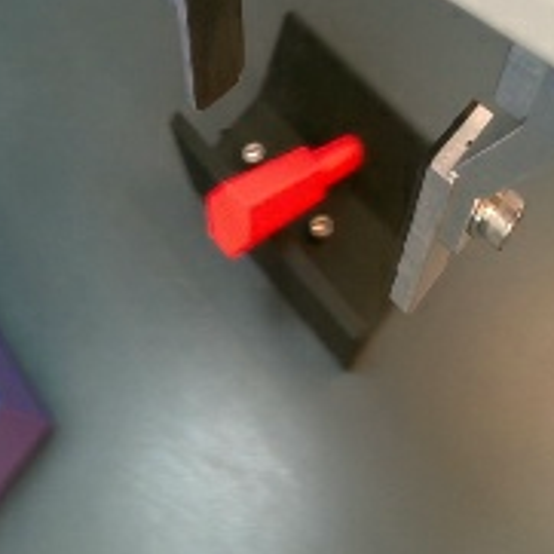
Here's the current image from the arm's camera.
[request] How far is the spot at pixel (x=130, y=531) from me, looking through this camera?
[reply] 0.229m.
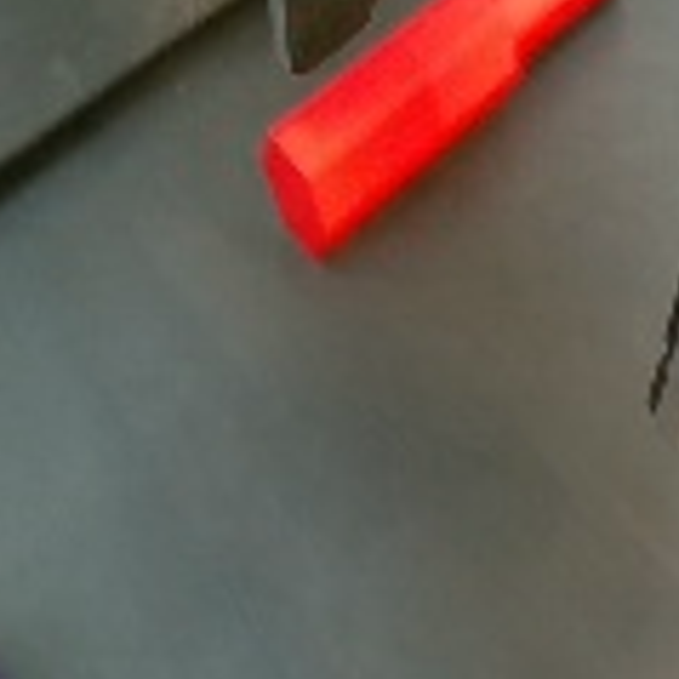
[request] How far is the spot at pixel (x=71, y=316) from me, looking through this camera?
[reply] 0.190m.
